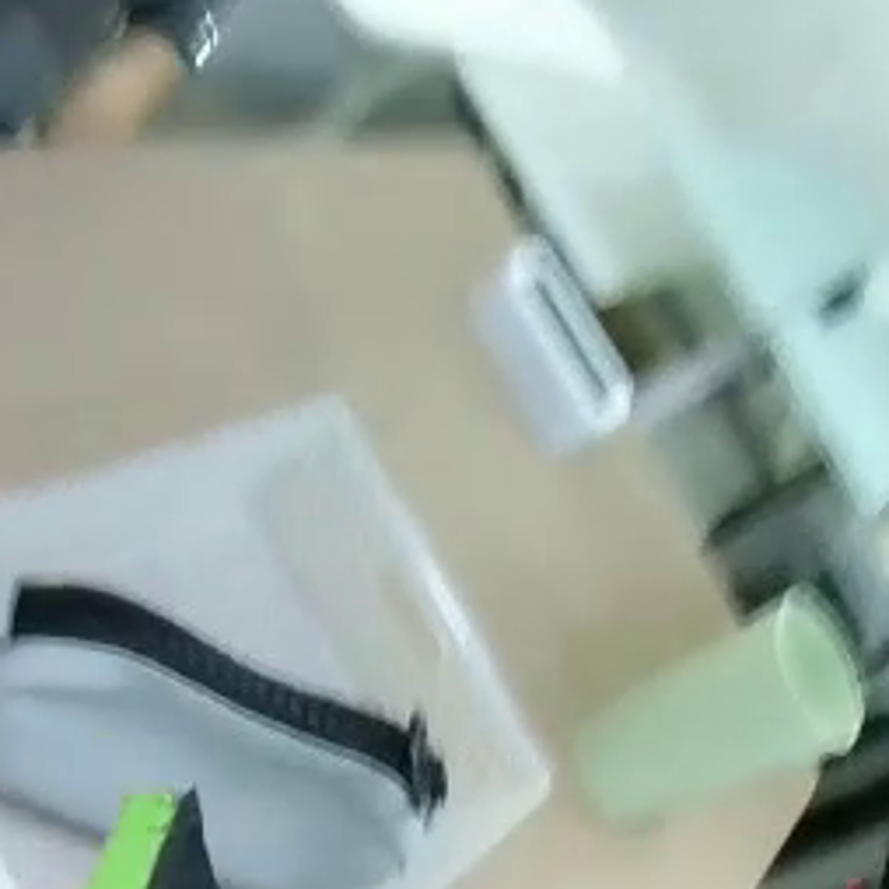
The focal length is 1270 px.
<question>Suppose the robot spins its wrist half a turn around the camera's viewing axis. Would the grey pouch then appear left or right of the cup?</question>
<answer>right</answer>
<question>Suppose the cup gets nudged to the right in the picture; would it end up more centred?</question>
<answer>no</answer>
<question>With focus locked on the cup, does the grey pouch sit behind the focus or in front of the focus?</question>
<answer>in front of the focus</answer>
